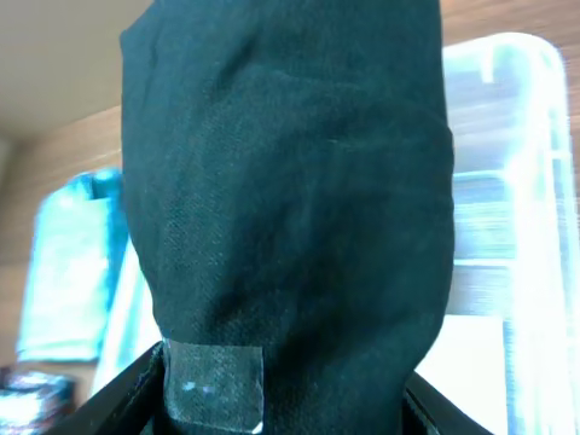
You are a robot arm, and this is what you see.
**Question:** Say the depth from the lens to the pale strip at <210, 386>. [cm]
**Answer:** 6.6 cm

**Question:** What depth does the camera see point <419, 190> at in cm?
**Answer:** 7.7 cm

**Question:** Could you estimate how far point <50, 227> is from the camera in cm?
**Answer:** 50.8 cm

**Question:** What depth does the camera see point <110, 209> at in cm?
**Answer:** 46.1 cm

